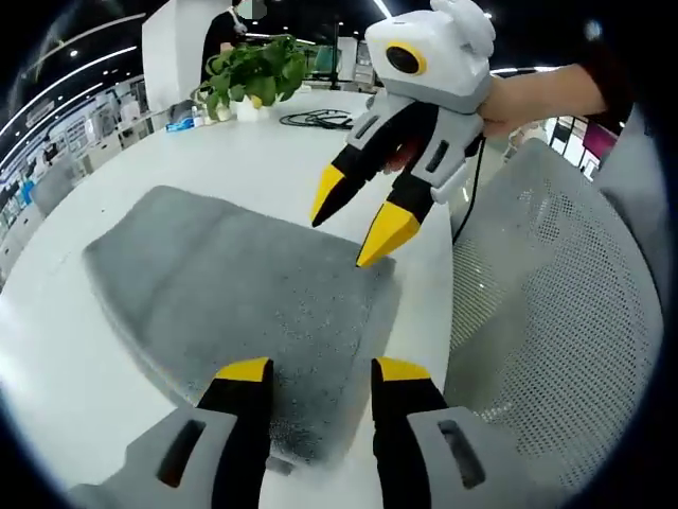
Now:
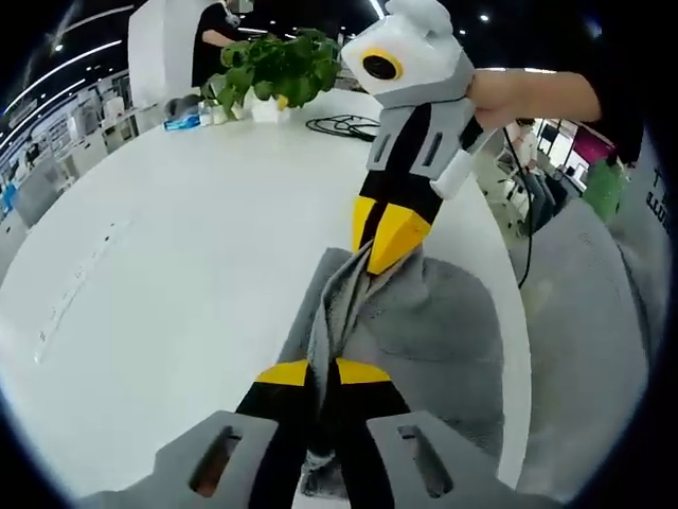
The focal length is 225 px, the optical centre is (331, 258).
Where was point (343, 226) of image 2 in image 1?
[257, 189]
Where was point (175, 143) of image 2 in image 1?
[170, 142]
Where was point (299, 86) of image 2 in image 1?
[266, 87]
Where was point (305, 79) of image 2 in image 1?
[273, 80]
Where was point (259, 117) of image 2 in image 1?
[241, 116]
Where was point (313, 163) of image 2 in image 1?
[263, 148]
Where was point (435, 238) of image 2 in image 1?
hidden
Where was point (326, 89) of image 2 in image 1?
[297, 89]
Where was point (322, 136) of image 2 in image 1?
[288, 128]
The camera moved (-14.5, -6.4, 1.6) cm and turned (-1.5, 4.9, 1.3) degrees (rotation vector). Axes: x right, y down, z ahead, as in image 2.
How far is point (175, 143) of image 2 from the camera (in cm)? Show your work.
Same point in image 1: (170, 142)
Lens distortion: too large to triangulate
Estimated depth ≈ 44.0 cm
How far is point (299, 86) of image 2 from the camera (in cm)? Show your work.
Same point in image 1: (266, 87)
Lens distortion: too large to triangulate
Estimated depth ≈ 40.8 cm
